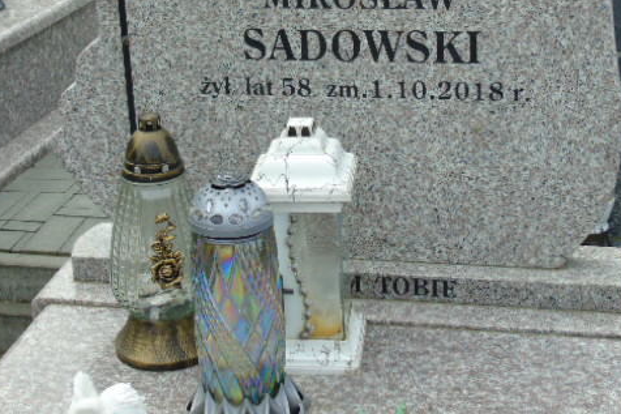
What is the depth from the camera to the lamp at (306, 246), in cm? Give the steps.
Opposite edges: (301, 117), (317, 374)
True span parallel to the image plane ≈ 37.1 cm
Span in the image = √((317 − 301)² + (374 − 117)²) = 257 px
Focal length ≈ 1300 px
Depth = focal length × true span / span in the image = 1300 × 37.1 / 257 = 187.7 cm
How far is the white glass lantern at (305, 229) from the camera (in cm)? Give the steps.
Opposite edges: (301, 117), (317, 374)
True span parallel to the image plane ≈ 37.1 cm
Span in the image = √((317 − 301)² + (374 − 117)²) = 257 px
Depth = focal length × true span / span in the image = 1300 × 37.1 / 257 = 187.7 cm
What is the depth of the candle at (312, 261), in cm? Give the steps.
Opposite edges: (301, 117), (317, 374)
True span parallel to the image plane ≈ 37.1 cm
Span in the image = √((317 − 301)² + (374 − 117)²) = 257 px
Depth = focal length × true span / span in the image = 1300 × 37.1 / 257 = 187.7 cm
